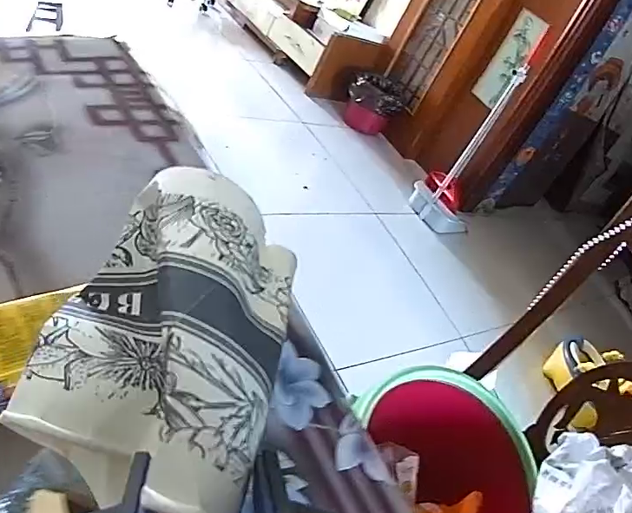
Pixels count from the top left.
<question>Say which is nearer to the lens: the surface at (169, 2) or the surface at (510, 157).</question>
<answer>surface at (510, 157)</answer>
<question>Estimate the camera's range to the surface at (211, 443). (in m)</question>
<answer>0.10</answer>
<question>Looking at this photo, what's the depth of the surface at (95, 305) (m)?</question>
<answer>0.11</answer>
<question>The surface at (142, 29) — depth (m)?</question>
<answer>2.52</answer>
<question>Give the depth of the surface at (328, 75) relative to the camera. (in m)</question>
<answer>2.62</answer>
<question>In this picture, how far from the camera is the surface at (286, 200) (m)?</question>
<answer>1.90</answer>
